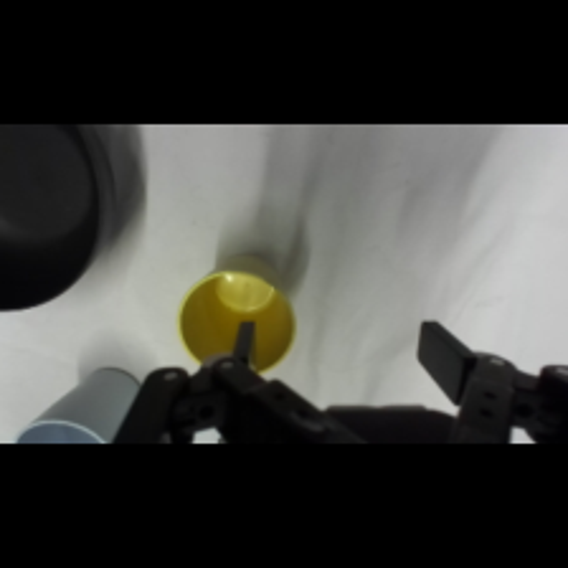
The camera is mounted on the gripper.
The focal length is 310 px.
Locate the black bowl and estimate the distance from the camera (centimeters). (51,216), 25.3 cm
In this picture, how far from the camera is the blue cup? In camera coordinates, the blue cup has a depth of 24.8 cm.
